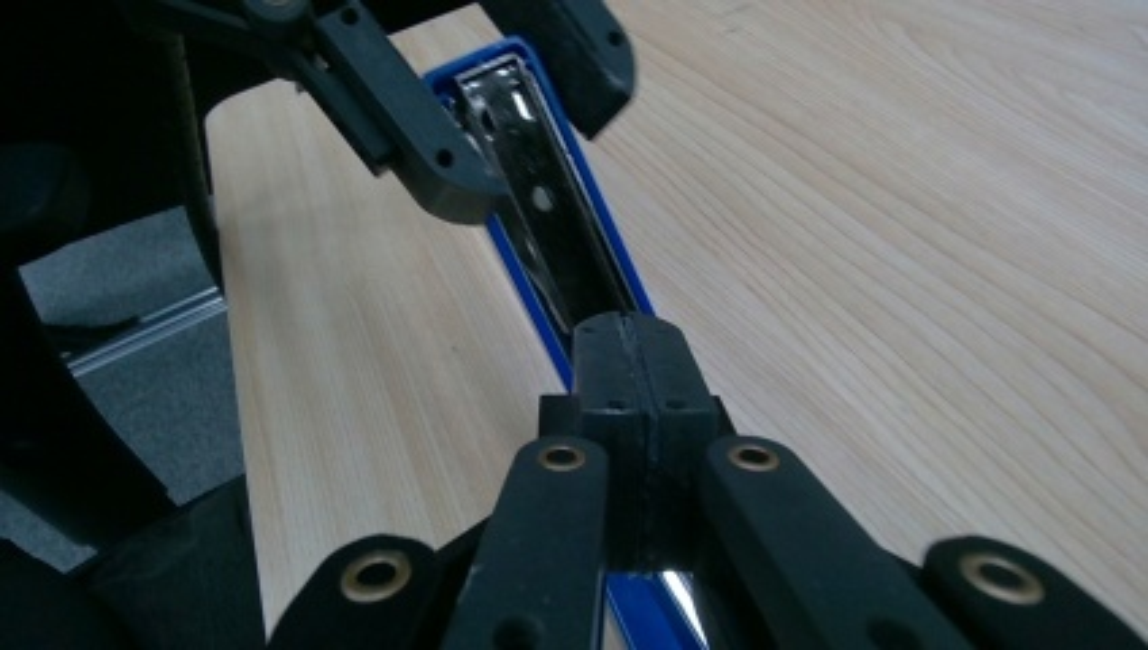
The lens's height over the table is 6.4 inches.
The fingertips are 2.8 inches off the table.
